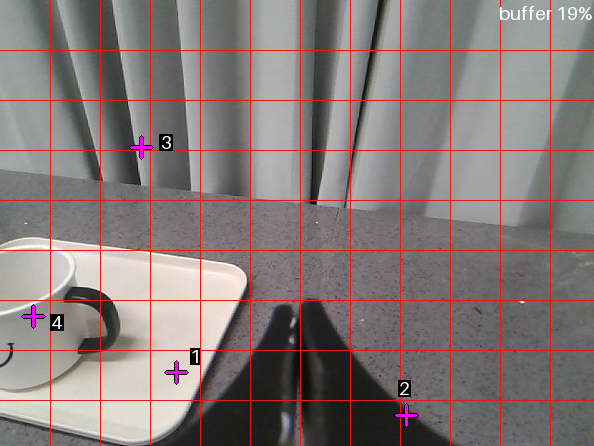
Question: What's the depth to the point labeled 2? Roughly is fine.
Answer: 66 millimetres

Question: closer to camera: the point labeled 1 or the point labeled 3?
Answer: the point labeled 1

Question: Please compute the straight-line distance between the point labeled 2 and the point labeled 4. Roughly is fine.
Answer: 351 millimetres

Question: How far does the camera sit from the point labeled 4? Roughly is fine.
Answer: 344 millimetres

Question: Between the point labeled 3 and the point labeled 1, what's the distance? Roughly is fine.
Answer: 402 millimetres

